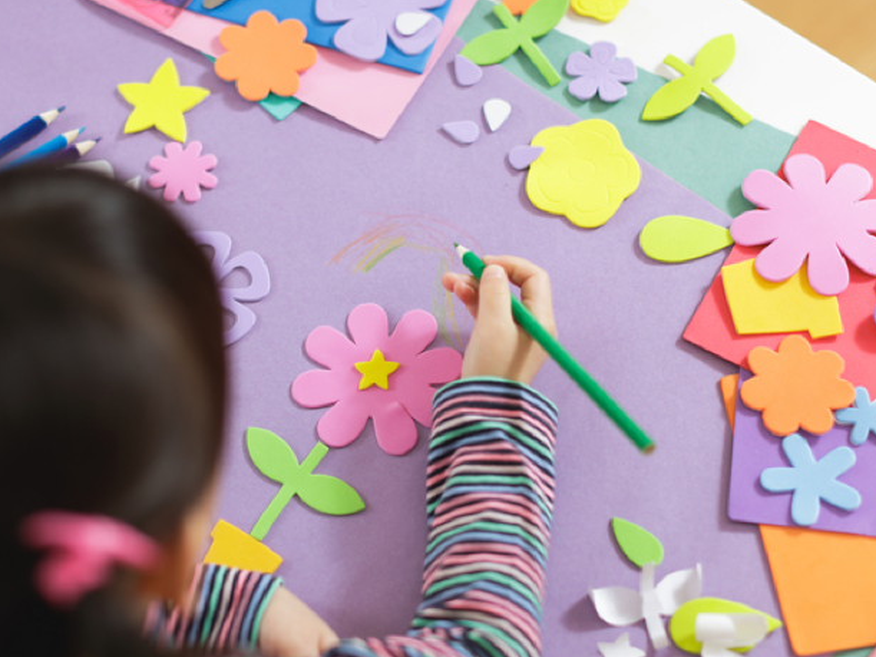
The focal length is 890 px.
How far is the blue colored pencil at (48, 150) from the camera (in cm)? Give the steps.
Edge pixels: (5, 168), (82, 126)
True span across the view ≈ 6.6 cm
Span in pixels = √((82 - 5)² + (168 - 126)²) = 88 px
Distance from the camera = focal length × true span / span in pixels = 890 × 6.6 / 88 = 66.8 cm
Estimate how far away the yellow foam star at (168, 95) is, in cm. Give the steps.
Edge pixels: (118, 91), (209, 91)
True span across the view ≈ 6.9 cm
Span in pixels = 209 - 118 = 91 px
Distance from the camera = focal length × true span / span in pixels = 890 × 6.9 / 91 = 67.5 cm
